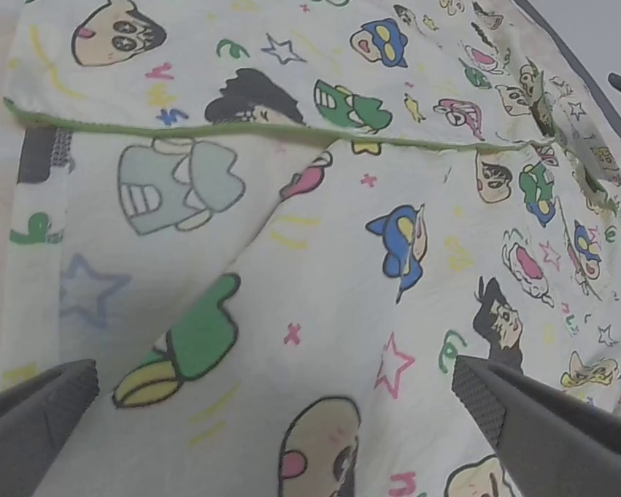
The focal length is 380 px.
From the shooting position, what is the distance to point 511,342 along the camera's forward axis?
18.8cm

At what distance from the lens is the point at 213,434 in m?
0.101

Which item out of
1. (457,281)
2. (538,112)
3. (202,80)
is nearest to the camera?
(202,80)

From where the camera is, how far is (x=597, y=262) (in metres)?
0.292

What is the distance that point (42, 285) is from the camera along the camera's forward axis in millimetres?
93

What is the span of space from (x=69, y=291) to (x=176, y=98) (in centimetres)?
8.7

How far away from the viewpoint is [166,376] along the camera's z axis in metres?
0.101

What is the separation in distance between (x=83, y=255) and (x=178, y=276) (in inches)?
1.18

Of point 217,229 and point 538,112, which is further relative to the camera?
point 538,112

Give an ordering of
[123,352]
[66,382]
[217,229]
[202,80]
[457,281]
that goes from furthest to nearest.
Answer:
[457,281], [202,80], [217,229], [123,352], [66,382]

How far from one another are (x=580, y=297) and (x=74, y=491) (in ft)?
1.023

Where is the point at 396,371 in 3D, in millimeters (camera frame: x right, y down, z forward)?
(32, 47, 141)

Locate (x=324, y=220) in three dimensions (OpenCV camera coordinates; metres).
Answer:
(0.006, -0.011, 0.152)

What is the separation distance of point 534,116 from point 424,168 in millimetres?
241

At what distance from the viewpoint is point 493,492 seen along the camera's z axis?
135mm

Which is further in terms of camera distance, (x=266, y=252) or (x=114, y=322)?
(x=266, y=252)

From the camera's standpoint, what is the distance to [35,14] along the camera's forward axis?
0.115 m

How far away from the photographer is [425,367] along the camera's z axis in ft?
0.490

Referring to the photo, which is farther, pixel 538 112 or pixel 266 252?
pixel 538 112

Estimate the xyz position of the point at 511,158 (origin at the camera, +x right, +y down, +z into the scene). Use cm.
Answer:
(15.6, -6.4, 26.9)

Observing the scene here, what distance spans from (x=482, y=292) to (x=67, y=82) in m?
0.212

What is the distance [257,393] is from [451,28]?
41.8cm

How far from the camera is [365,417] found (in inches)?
4.99
